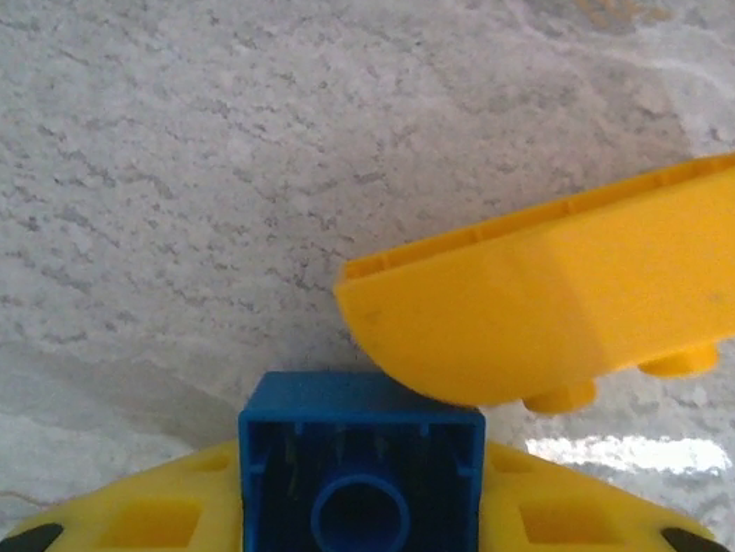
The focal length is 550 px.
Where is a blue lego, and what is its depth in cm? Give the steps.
Position in the image: (361, 468)
Edges: (242, 486), (480, 486)
Span in the image = 480 - 242 = 238 px
Physical span ≈ 3.0 cm
Distance = focal length * physical span / span in the image = 550 * 3.0 / 238 = 6.9 cm
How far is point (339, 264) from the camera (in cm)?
9.4
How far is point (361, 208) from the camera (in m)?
0.09
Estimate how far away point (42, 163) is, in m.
0.09
